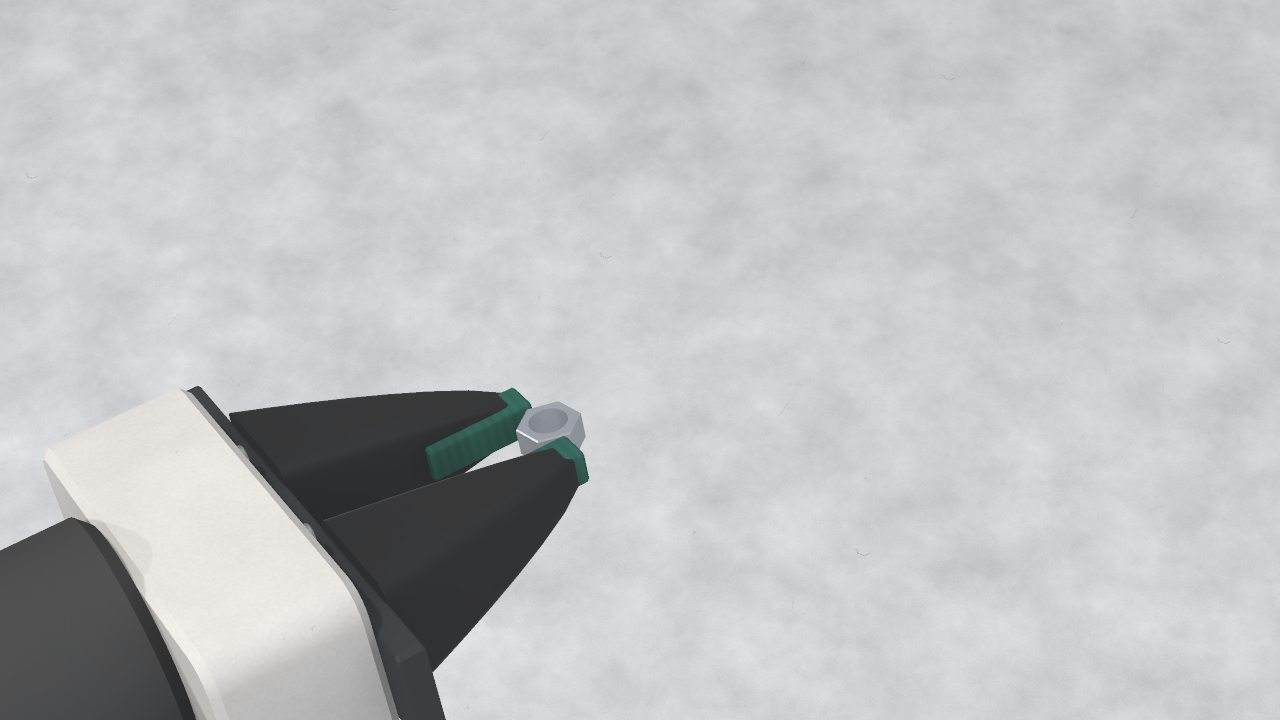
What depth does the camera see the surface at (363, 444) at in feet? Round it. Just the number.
2
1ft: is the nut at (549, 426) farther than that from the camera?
yes
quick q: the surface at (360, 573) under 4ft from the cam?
yes
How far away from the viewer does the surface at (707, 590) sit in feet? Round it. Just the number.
6
